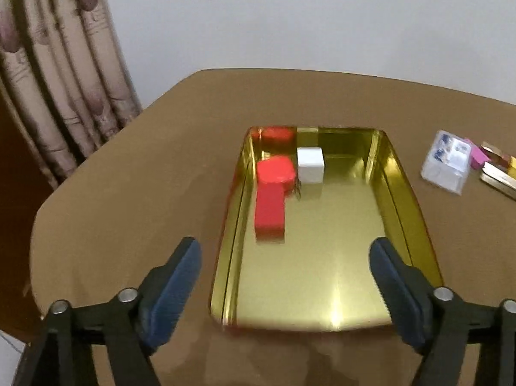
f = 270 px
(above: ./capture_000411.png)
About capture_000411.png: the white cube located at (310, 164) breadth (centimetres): 3.4
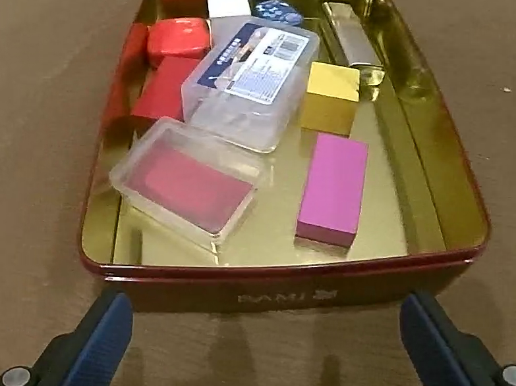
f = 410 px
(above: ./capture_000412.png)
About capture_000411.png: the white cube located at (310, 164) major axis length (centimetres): 4.9
